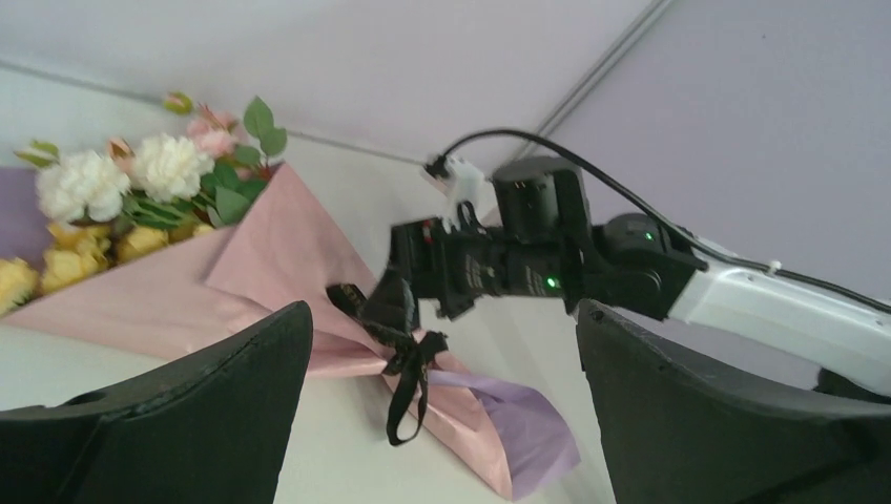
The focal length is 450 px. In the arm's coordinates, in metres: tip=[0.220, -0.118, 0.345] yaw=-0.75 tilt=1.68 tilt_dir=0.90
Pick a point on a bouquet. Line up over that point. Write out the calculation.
Bouquet: pixel (252, 305)
Going straight down, the gripper lands: below the image
Gap right in the image ~ -0.029 m
Gap up in the image ~ 0.174 m
Image right, in the arm's axes = (cos(yaw), sin(yaw)) = (cos(-0.75), sin(-0.75)) = (0.732, -0.682)
Image up, in the arm's axes = (-sin(yaw), cos(yaw)) = (0.682, 0.732)
Move = gap right * image right + gap up * image up = -0.029 * (0.732, -0.682) + 0.174 * (0.682, 0.732) = (0.097, 0.147) m
Goal = tip + move = (0.220, -0.118) + (0.097, 0.147) = (0.317, 0.029) m
Distance to move = sqrt(0.097**2 + 0.147**2) = 0.176 m
Lined up to begin with (within 0.02 m)? 0.176 >= 0.02, so no
